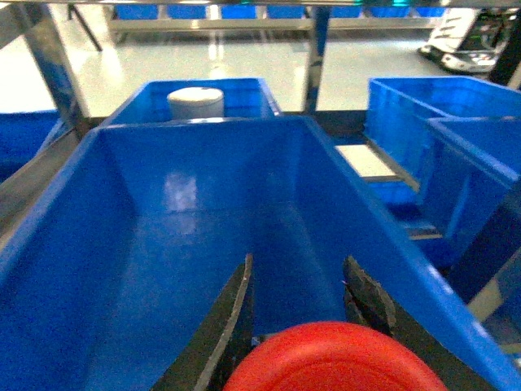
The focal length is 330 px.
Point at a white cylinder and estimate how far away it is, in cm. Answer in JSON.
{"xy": [194, 102], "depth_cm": 82.7}
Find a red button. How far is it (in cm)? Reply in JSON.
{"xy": [334, 358], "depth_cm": 6.2}
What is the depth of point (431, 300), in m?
0.25
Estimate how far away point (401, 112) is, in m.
0.80
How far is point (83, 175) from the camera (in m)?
0.43
